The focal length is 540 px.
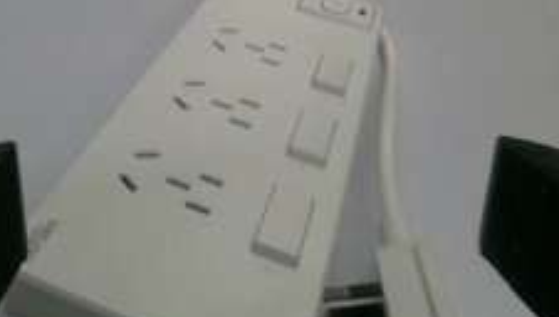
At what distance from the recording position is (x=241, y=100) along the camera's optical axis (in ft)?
0.674

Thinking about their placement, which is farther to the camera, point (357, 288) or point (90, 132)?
point (90, 132)

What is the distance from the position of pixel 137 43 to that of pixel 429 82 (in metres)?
0.151

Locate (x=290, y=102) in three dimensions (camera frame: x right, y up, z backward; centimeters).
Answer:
(0.4, 2.2, -21.1)

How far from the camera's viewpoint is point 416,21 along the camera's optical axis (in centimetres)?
33.7

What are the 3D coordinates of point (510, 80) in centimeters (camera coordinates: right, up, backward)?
(12.2, 4.3, -30.9)

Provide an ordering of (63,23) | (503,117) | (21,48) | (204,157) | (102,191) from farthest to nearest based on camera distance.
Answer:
(503,117)
(63,23)
(21,48)
(204,157)
(102,191)

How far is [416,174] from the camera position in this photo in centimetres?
23.5

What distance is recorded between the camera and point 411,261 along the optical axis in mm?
159

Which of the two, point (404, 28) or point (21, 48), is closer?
point (21, 48)

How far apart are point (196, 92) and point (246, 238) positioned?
0.068 m

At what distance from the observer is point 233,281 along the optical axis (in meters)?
0.150

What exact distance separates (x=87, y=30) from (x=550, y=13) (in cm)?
30.6

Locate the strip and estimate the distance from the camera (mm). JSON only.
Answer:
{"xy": [216, 159], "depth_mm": 180}

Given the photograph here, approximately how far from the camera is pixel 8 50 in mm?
229

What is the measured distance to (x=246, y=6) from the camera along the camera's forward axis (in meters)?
0.256

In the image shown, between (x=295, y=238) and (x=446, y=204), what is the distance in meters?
0.089

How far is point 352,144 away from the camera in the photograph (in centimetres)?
20.4
